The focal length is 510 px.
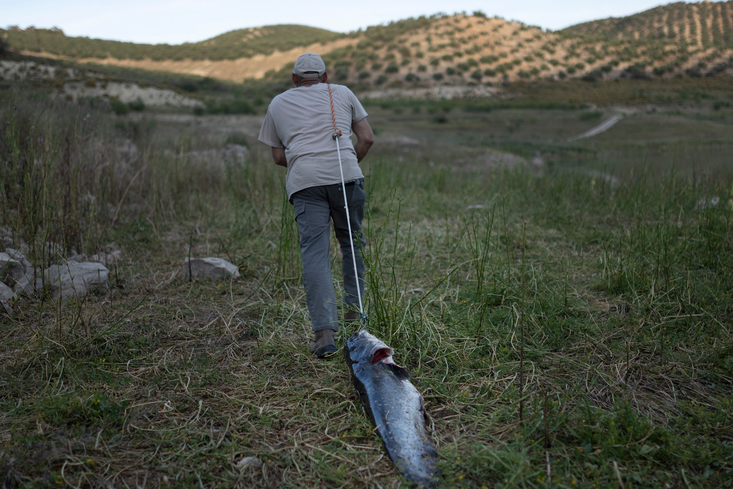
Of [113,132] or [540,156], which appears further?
[540,156]

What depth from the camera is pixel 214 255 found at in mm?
4766

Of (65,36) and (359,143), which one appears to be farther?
(65,36)

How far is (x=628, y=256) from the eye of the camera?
4.05 m

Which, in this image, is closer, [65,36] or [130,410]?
[130,410]

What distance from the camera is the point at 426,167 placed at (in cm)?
1134

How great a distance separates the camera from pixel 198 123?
47.1 feet

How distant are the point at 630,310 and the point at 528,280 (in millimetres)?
756

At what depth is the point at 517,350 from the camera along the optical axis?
2.94 m

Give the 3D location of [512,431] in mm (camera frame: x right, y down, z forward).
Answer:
(624, 802, 2229)

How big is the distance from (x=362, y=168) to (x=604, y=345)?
6.34 m

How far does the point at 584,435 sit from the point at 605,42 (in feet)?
122

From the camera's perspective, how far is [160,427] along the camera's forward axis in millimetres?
2212

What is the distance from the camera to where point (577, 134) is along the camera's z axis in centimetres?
1754

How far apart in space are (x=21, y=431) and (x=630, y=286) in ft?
12.0

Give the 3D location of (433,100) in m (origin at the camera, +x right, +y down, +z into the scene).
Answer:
(3.45, -7.49, 26.94)

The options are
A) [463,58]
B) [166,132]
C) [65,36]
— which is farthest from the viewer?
[65,36]

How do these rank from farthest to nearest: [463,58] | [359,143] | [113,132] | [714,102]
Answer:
[463,58] > [714,102] > [113,132] > [359,143]

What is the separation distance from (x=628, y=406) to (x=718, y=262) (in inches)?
101

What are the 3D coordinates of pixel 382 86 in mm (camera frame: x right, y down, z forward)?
(894, -9529, 31099)

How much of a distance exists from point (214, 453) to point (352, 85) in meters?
31.5

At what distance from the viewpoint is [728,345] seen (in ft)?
9.39

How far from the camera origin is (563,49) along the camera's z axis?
3289 cm
